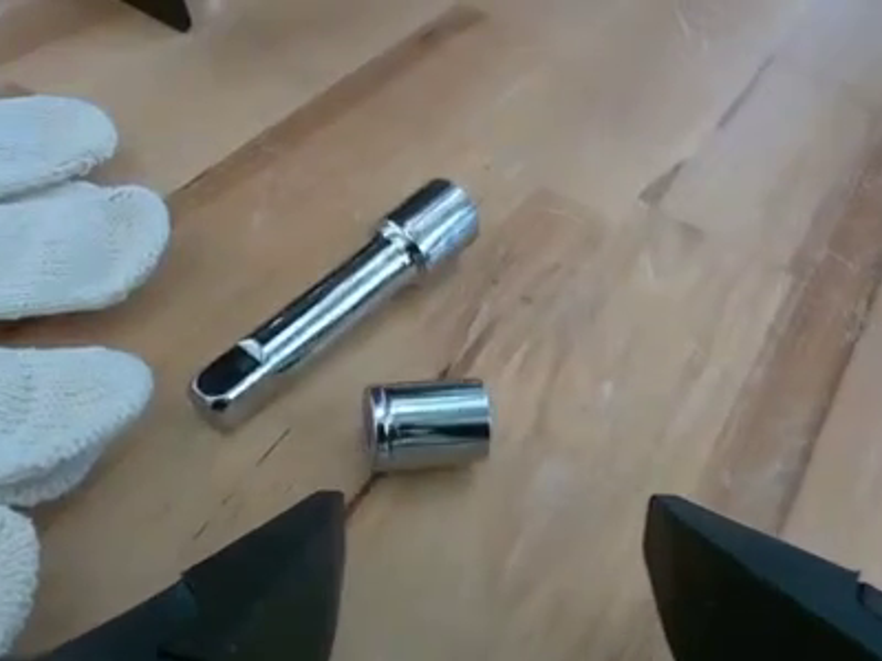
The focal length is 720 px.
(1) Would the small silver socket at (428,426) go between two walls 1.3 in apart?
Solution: Yep
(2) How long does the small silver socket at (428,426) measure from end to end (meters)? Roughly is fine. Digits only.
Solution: 0.02
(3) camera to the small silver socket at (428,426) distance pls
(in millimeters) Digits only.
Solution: 126
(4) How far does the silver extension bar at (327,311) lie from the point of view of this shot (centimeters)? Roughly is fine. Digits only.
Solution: 14
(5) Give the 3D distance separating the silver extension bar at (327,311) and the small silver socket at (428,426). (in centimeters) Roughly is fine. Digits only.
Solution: 3
